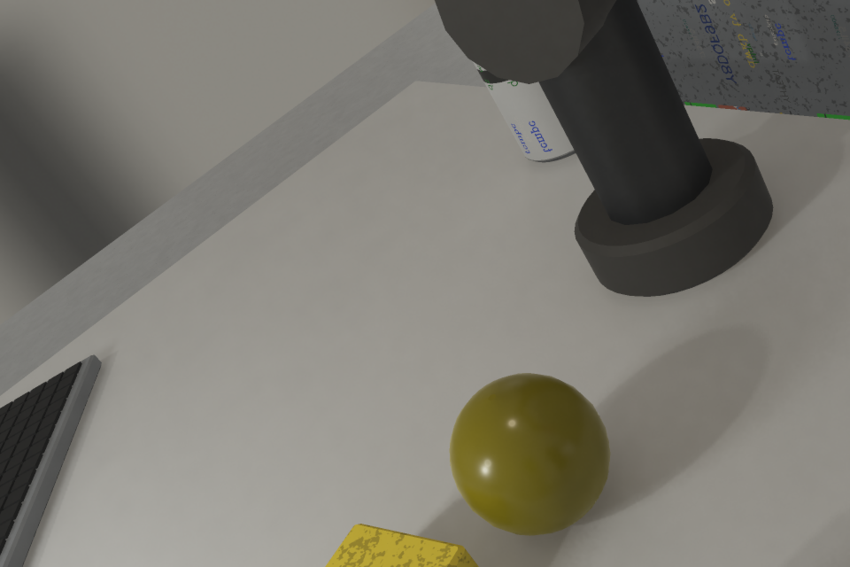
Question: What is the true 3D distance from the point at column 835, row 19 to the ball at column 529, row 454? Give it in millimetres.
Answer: 666 mm

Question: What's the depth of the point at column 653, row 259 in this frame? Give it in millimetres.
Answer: 469 mm

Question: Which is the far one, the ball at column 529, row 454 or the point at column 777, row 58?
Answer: the point at column 777, row 58

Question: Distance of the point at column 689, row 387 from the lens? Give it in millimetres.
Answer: 422 mm

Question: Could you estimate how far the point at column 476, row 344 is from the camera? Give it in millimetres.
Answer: 544 mm

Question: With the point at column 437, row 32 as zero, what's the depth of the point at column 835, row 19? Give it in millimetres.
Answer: -3661 mm

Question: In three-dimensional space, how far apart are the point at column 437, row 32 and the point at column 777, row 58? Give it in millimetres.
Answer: 3711 mm

